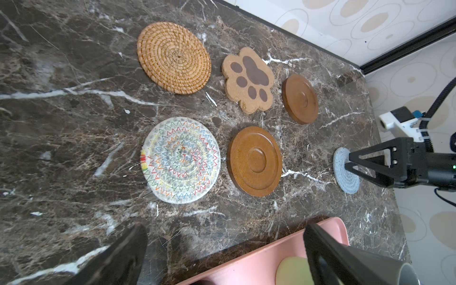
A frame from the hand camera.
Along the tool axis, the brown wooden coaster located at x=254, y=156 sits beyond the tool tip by 16.8 centimeters.
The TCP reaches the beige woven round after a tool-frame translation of 7.4 centimeters left, 8.9 centimeters up and 20.3 centimeters forward.
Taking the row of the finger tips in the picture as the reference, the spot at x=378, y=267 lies below it.
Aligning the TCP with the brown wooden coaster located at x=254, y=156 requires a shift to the right.
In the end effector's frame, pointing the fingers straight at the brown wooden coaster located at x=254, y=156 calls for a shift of 5.0 centimeters right and 5.3 centimeters down.
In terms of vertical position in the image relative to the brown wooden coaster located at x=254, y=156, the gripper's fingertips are further down.
